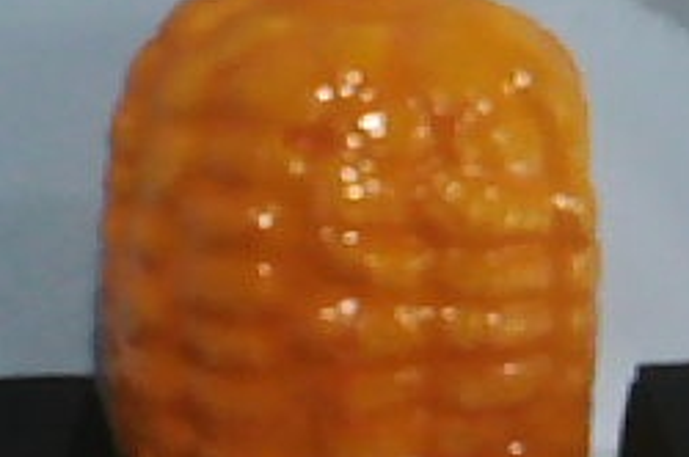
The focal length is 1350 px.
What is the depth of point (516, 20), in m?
0.11
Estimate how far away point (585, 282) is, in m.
0.11
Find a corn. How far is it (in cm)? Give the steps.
Position in the image: (354, 205)
Opposite edges: (106, 355), (591, 355)
Size in pixels = 591 - 106 = 485 px
Real size ≈ 4.0 cm
Depth = focal length × real size / size in pixels = 1350 × 4.0 / 485 = 11.1 cm
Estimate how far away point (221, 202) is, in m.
0.10
